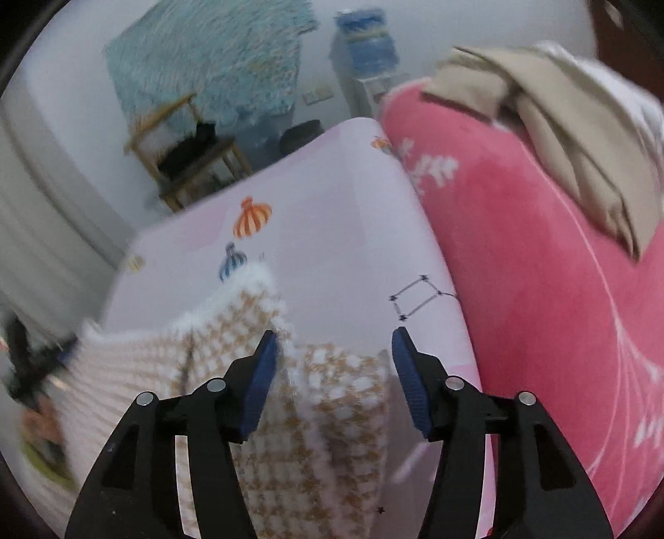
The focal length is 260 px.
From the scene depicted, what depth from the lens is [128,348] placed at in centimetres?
22.3

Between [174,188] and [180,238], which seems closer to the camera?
[180,238]

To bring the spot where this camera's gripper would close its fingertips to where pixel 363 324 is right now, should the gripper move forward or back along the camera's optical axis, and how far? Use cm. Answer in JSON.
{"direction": "forward", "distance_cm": 2.6}

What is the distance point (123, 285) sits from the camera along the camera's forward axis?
1.196 ft

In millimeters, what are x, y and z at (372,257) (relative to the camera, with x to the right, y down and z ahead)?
(24, -12, 183)

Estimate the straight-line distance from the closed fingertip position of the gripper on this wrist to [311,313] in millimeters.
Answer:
52

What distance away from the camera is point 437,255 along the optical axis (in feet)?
0.554

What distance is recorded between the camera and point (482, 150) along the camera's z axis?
0.167 metres

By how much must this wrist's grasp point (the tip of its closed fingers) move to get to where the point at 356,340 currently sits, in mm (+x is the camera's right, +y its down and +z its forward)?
(9, 4, 21)

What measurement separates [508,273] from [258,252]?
8.95 inches

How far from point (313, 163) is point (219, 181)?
4.576 feet

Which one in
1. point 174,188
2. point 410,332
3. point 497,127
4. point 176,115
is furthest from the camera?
point 176,115

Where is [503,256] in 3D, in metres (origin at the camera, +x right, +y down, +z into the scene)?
(0.095, -0.010, 0.126)

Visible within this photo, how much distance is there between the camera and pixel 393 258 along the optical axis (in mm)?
176

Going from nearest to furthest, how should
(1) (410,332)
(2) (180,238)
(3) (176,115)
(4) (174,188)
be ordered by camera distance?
(1) (410,332) → (2) (180,238) → (4) (174,188) → (3) (176,115)

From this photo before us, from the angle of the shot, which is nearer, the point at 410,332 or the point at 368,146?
the point at 410,332

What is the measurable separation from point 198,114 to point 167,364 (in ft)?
4.077

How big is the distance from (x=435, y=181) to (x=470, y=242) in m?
0.067

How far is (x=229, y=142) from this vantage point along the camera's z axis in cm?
84.8

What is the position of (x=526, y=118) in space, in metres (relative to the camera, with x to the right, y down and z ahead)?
(0.159, -0.132, 0.142)

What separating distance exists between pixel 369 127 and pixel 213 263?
10.58 inches

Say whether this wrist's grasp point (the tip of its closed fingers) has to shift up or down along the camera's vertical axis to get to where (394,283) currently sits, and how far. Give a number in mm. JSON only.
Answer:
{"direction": "up", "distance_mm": 30}

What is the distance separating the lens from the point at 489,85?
0.535 feet

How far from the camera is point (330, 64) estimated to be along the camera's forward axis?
1.028 meters

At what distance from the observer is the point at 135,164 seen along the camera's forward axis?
1.101 meters

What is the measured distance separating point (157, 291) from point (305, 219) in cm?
25.4

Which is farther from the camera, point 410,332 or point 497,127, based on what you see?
point 497,127
